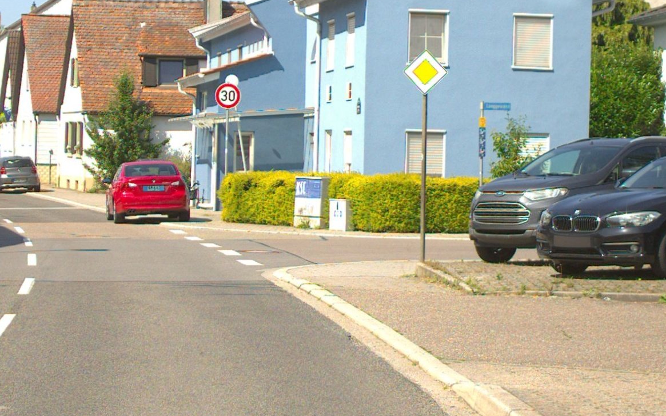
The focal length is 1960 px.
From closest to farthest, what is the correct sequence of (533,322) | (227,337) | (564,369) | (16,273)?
(564,369), (227,337), (533,322), (16,273)

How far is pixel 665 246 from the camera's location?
2146cm

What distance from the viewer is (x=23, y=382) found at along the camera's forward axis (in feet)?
42.6

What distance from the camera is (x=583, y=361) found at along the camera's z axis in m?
14.0

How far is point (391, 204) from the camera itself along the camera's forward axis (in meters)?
40.7

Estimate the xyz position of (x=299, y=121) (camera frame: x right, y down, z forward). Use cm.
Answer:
(-96, -244, 5562)

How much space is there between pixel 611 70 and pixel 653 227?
34.6 meters

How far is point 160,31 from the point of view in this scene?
258 feet

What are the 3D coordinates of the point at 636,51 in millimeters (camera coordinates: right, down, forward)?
(8568, -4402, 55710)

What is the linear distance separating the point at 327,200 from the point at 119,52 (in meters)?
37.4

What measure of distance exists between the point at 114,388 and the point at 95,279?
38.8 ft

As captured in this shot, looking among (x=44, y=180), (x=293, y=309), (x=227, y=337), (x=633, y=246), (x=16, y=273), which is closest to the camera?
(x=227, y=337)

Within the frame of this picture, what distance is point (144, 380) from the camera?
1310 cm

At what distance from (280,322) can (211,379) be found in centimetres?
470

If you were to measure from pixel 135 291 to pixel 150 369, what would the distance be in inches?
325

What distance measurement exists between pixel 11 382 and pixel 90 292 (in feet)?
28.7

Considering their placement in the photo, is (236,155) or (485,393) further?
(236,155)

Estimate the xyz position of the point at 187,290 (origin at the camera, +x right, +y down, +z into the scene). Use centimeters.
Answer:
(-164, 92, 2197)

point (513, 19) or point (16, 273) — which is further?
point (513, 19)

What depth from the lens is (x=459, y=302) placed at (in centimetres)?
1972

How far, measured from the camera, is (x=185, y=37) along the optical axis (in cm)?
7794

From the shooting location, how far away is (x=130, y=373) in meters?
13.5
